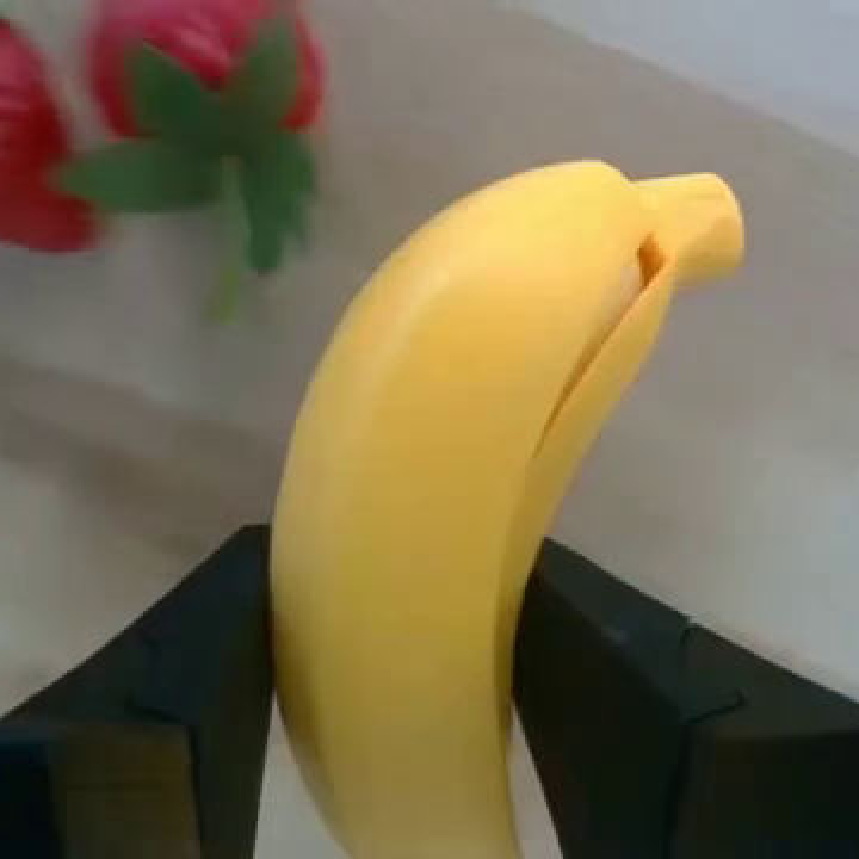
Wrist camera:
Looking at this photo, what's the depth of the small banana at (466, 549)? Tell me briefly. The camera sees the small banana at (466, 549) at a depth of 8.2 centimeters.
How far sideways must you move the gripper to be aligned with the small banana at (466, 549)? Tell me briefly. Measured left/right from the fingertips, the small banana at (466, 549) sits 0.4 centimeters to the right.
